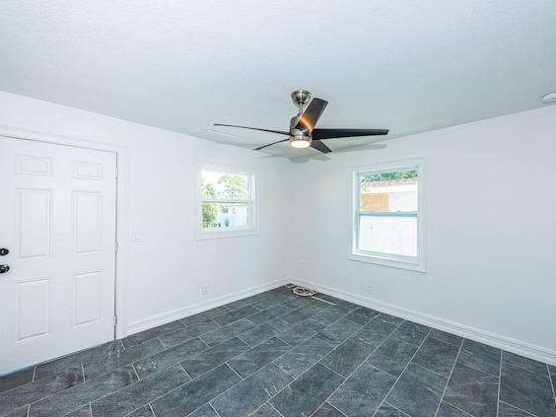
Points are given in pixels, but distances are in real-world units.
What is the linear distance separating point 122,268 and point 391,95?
11.1ft

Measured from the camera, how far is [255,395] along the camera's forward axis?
6.72 ft

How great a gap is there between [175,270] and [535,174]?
4.28 m

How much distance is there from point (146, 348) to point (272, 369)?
4.62ft

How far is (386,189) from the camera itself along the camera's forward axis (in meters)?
3.71

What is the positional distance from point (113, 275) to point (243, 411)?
209 cm

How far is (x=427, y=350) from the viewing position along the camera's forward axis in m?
2.59

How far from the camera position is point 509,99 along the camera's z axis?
85.9 inches

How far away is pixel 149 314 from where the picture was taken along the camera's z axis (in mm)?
3252

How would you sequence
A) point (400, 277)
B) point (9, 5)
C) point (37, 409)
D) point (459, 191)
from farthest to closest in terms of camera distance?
point (400, 277), point (459, 191), point (37, 409), point (9, 5)

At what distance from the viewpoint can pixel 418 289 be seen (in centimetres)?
325

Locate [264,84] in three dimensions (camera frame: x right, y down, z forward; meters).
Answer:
(-0.10, -1.01, 2.06)

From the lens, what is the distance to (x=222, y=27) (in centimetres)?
145

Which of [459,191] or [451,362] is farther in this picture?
[459,191]

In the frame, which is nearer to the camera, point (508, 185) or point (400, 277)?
point (508, 185)

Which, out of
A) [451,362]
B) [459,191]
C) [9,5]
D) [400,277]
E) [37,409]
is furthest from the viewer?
[400,277]

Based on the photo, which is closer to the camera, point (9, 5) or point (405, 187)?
point (9, 5)

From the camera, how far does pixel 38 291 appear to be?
8.44 ft

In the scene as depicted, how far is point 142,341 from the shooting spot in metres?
2.93

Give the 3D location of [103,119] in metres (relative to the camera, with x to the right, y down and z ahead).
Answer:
(-1.91, -0.98, 2.91)

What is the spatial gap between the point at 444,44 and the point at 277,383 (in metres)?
2.79

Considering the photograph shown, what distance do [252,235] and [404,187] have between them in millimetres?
2526

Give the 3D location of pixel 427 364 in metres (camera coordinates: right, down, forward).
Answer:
(1.45, 1.51, 2.36)
